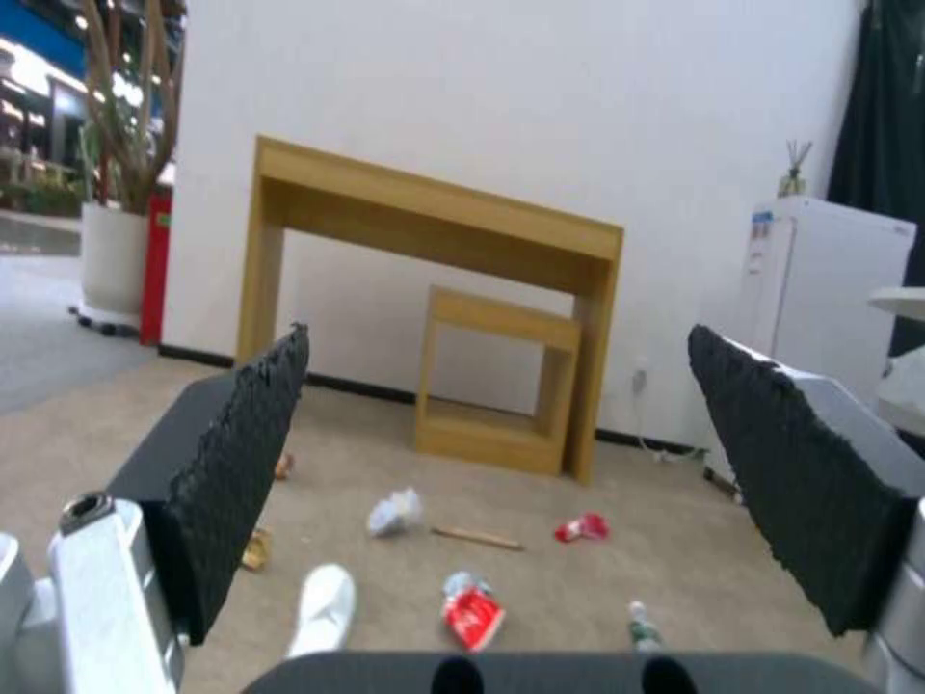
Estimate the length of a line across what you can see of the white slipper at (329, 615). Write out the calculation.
Real size ≈ 9.5 cm
Edges: (299, 608), (351, 620)
Apparent size = √((351 − 299)² + (620 − 608)²) = 53 px
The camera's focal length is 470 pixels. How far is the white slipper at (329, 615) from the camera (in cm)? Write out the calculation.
Distance = focal length × real size / apparent size = 470 × 9.5 / 53 = 84.2 cm
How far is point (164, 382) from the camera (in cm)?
182.1
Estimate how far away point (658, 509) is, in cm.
171.8
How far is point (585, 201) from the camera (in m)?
2.31
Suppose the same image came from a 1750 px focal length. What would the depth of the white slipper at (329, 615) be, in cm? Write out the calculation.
Distance = focal length × real size / apparent size = 1750 × 9.5 / 53 = 313.7 cm
